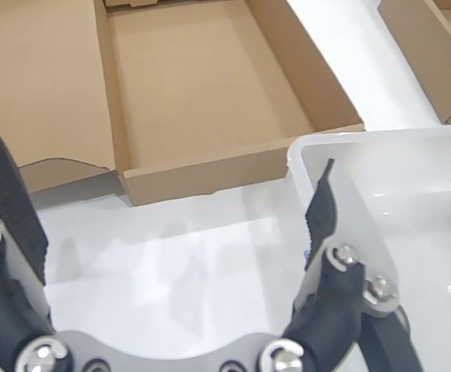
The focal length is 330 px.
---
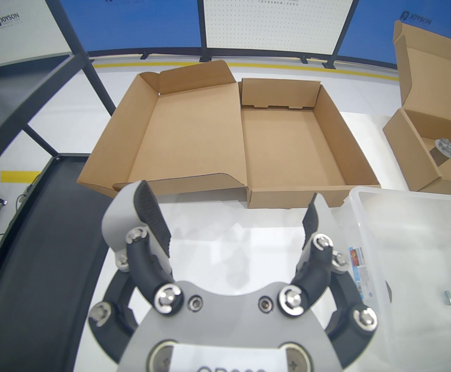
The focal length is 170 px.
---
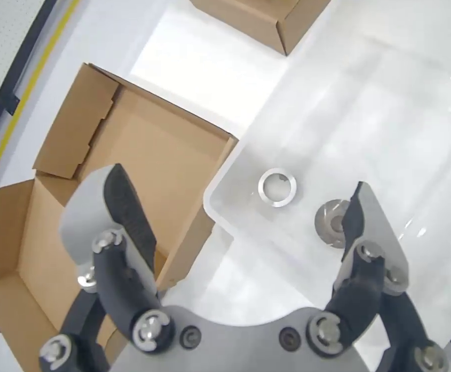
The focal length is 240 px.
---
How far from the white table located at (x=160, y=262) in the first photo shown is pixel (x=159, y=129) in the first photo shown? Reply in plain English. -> Going straight from pixel (x=159, y=129) in the first photo shown to the white table located at (x=160, y=262) in the first photo shown covers 14.1 cm.
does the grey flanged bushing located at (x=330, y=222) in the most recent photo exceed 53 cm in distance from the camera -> No.
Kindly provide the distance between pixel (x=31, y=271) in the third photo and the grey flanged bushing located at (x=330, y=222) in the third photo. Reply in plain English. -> The vector from pixel (x=31, y=271) in the third photo to the grey flanged bushing located at (x=330, y=222) in the third photo has a length of 49.8 cm.
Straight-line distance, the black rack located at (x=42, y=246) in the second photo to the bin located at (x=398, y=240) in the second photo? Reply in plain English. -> The straight-line distance between the black rack located at (x=42, y=246) in the second photo and the bin located at (x=398, y=240) in the second photo is 63.3 cm.
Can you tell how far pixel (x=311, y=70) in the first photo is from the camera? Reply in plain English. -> Seen from the camera, pixel (x=311, y=70) in the first photo lies at a depth of 35.1 cm.
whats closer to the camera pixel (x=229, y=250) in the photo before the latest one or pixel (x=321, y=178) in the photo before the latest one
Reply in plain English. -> Between pixel (x=229, y=250) in the photo before the latest one and pixel (x=321, y=178) in the photo before the latest one, the one more in the foreground is pixel (x=229, y=250) in the photo before the latest one.
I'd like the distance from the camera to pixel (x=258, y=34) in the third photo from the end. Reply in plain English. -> The z-distance from the camera to pixel (x=258, y=34) in the third photo from the end is 42.4 cm.
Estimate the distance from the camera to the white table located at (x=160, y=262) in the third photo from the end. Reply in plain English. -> Seen from the camera, the white table located at (x=160, y=262) in the third photo from the end lies at a depth of 29.1 cm.
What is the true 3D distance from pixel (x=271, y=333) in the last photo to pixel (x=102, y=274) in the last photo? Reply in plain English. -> The vector from pixel (x=271, y=333) in the last photo to pixel (x=102, y=274) in the last photo has a length of 5.5 cm.
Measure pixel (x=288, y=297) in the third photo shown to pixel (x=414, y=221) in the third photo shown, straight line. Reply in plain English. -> Going straight from pixel (x=288, y=297) in the third photo shown to pixel (x=414, y=221) in the third photo shown covers 16.6 cm.
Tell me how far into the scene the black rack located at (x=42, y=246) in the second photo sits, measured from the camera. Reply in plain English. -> The black rack located at (x=42, y=246) in the second photo sits 27.5 cm from the camera.
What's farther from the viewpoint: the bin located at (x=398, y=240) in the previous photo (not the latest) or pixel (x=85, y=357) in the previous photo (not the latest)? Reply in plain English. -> Comparing the bin located at (x=398, y=240) in the previous photo (not the latest) with pixel (x=85, y=357) in the previous photo (not the latest), the object at greater depth is the bin located at (x=398, y=240) in the previous photo (not the latest).
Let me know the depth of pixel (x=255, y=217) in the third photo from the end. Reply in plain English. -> The distance between the lens and pixel (x=255, y=217) in the third photo from the end is 32.4 cm.
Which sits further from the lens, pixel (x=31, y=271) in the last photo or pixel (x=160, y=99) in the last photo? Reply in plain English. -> Between pixel (x=160, y=99) in the last photo and pixel (x=31, y=271) in the last photo, the greater distance from the camera belongs to pixel (x=31, y=271) in the last photo.
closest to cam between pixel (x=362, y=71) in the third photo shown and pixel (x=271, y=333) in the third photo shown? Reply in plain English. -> Between pixel (x=362, y=71) in the third photo shown and pixel (x=271, y=333) in the third photo shown, the lens is nearest to pixel (x=271, y=333) in the third photo shown.
